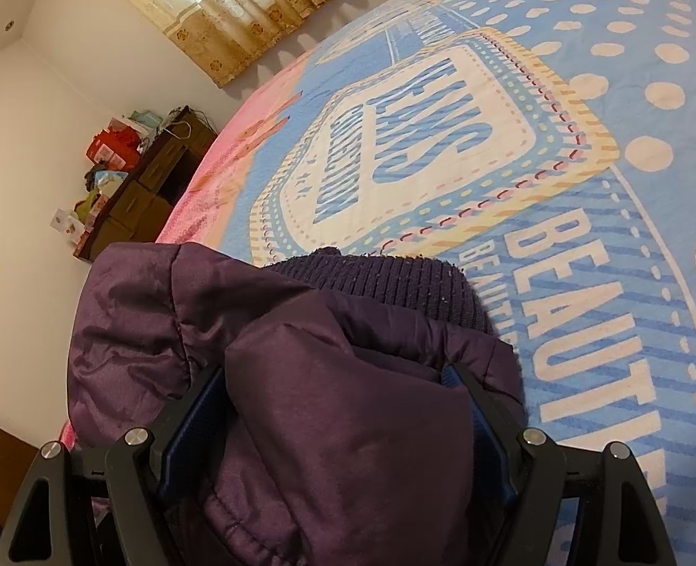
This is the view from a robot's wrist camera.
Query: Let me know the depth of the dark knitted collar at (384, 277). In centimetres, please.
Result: About 14.6 cm from the camera.
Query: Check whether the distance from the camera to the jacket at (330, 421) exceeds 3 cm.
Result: Yes
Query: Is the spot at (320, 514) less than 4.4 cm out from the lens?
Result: No
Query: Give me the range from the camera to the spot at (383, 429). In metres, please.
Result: 0.077 m, roughly.
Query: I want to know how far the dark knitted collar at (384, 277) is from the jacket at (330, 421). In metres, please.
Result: ~0.079 m
